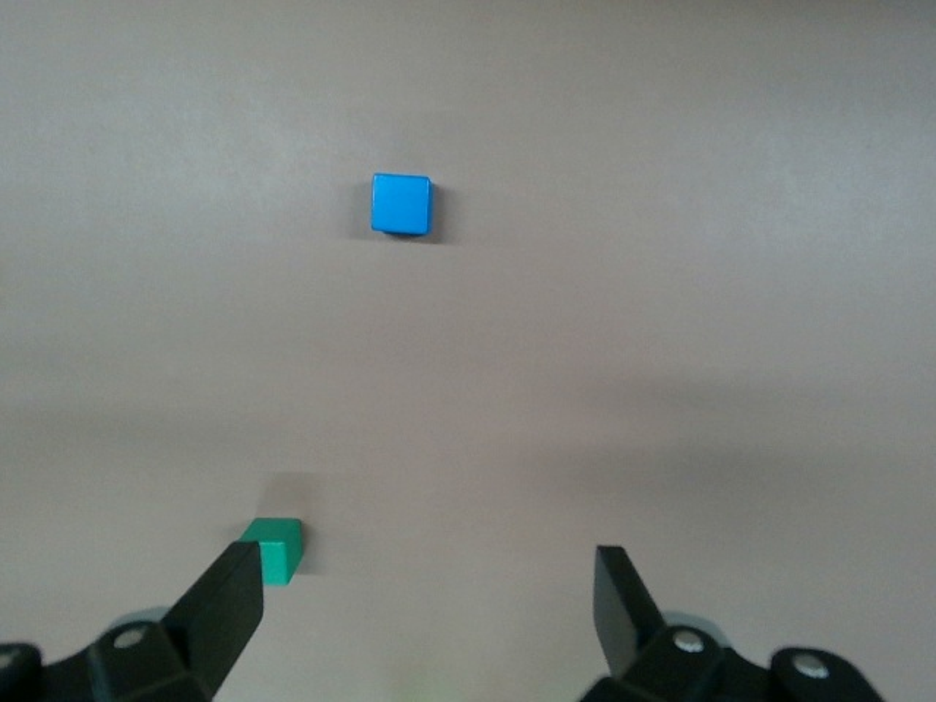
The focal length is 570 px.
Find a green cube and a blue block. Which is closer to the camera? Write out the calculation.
Green cube: at (278, 537), depth ≈ 56.7 cm
Blue block: at (401, 205), depth ≈ 49.2 cm
Compare the depths: 49.2 < 56.7
Answer: blue block
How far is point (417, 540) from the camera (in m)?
0.612
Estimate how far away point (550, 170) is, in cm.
53.7
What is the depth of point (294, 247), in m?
0.552
